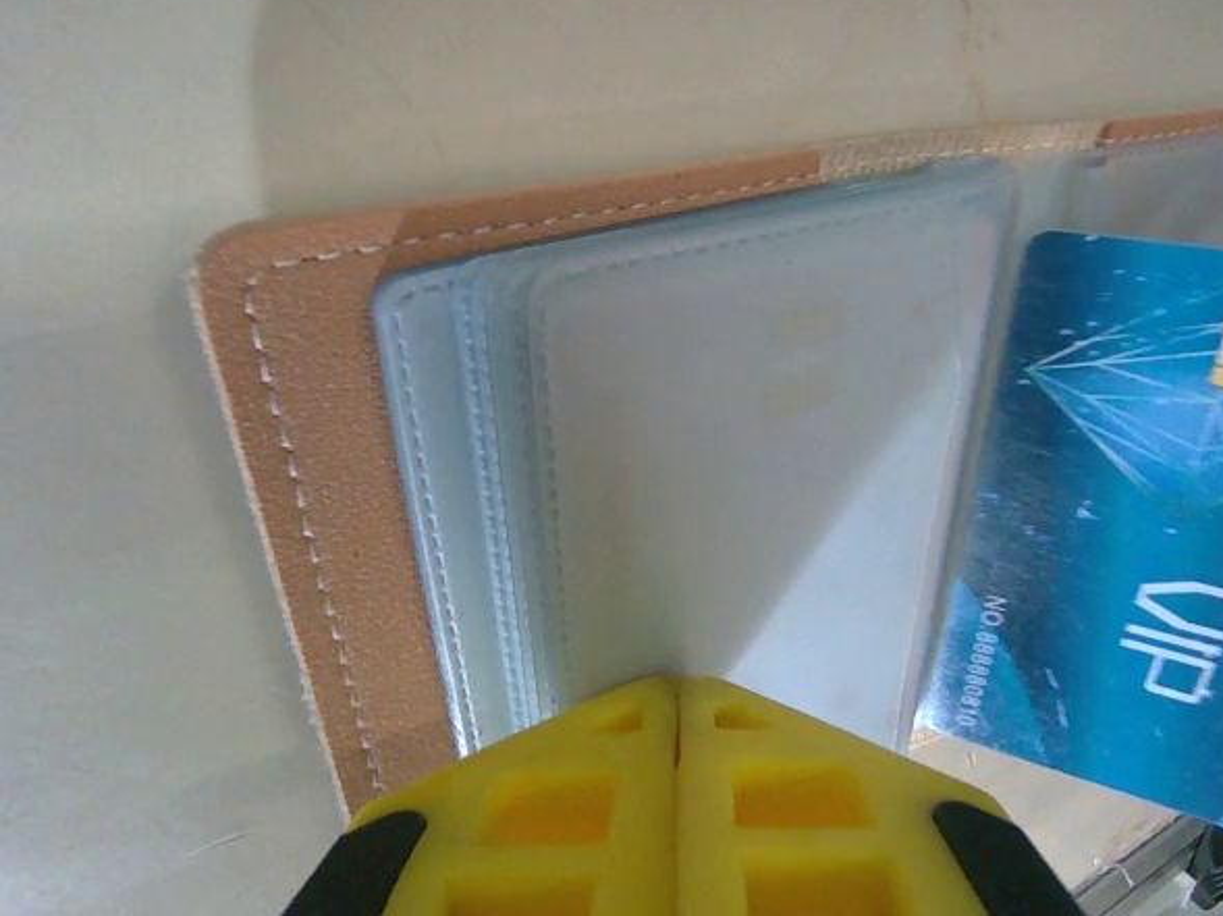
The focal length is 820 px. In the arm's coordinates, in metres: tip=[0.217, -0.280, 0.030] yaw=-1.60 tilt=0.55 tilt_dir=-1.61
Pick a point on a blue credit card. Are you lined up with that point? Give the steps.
Blue credit card: at (1122, 522)
Going straight down, the gripper lands at: (623, 651)
Offset right in the picture ≈ 0.061 m
Offset up in the picture ≈ 0.013 m
Picture right, in the arm's axes = (cos(yaw), sin(yaw)) = (cos(-1.60), sin(-1.60)) = (-0.029, -1.000)
Picture up, in the arm's axes = (-sin(yaw), cos(yaw)) = (1.000, -0.029)
Move = offset right × picture right + offset up × picture up = 0.061 × (-0.029, -1.000) + 0.013 × (1.000, -0.029) = (0.011, -0.061) m
New position = tip + move = (0.217, -0.280) + (0.011, -0.061) = (0.228, -0.341) m
Distance to move = √(0.011² + (-0.061)²) = 0.062 m
Lined up (within 0.02 m)? 0.062 ≥ 0.02, so no
